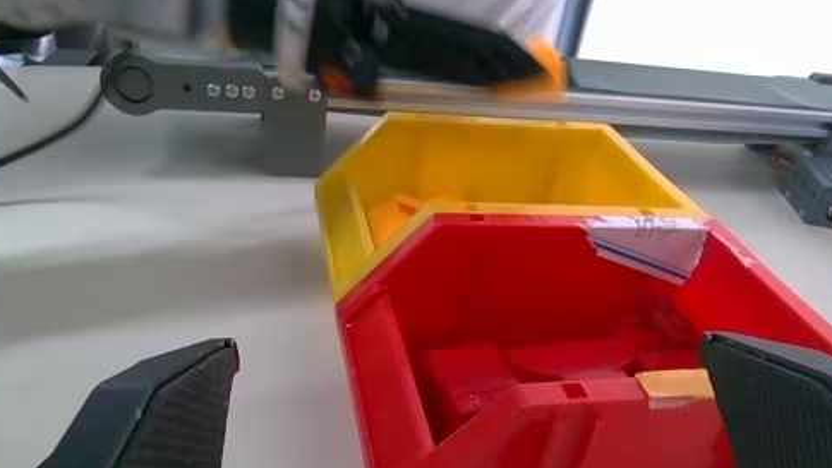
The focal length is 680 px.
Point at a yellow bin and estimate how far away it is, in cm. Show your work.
Location: (421, 163)
Opposite edges: (321, 217), (628, 145)
Size in the image = √((628 - 321)² + (217 - 145)²) = 315 px
Real size ≈ 17.7 cm
Distance = focal length · real size / size in the image = 680 · 17.7 / 315 = 38.2 cm
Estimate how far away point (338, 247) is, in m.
0.336
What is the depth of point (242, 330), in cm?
32.0
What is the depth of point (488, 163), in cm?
39.7
